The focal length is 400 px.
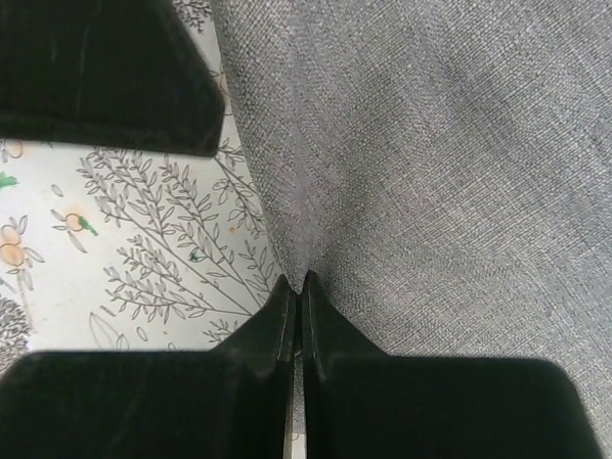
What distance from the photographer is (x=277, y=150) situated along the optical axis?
0.400ft

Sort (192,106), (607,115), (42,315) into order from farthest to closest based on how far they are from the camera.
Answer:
(42,315)
(607,115)
(192,106)

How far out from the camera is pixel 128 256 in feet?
0.556

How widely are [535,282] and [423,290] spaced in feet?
0.122

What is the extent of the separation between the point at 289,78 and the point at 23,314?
176mm

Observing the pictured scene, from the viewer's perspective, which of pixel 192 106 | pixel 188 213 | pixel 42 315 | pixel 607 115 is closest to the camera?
pixel 192 106

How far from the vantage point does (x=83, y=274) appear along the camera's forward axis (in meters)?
0.178

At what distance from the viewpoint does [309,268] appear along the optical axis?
0.459ft

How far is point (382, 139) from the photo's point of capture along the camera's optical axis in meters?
0.129

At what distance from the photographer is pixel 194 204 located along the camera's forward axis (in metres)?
0.155

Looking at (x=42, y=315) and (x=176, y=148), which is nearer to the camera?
(x=176, y=148)

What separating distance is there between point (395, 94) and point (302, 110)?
0.030 metres

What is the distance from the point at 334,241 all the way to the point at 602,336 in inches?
3.84

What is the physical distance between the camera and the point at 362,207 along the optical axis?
13.7cm

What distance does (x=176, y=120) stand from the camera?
6.7 centimetres

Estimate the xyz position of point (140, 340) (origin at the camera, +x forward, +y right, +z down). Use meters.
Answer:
(0.183, -0.076, 0.051)

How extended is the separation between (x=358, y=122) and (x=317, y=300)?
0.187ft

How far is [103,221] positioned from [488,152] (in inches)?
5.86

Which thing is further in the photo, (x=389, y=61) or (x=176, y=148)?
(x=389, y=61)

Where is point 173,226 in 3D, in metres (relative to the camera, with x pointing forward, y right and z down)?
(0.160, -0.053, -0.001)

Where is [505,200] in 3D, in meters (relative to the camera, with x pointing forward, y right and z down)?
(0.129, 0.064, -0.009)

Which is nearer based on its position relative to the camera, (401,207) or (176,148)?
(176,148)

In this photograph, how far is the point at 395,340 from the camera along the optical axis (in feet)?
0.494
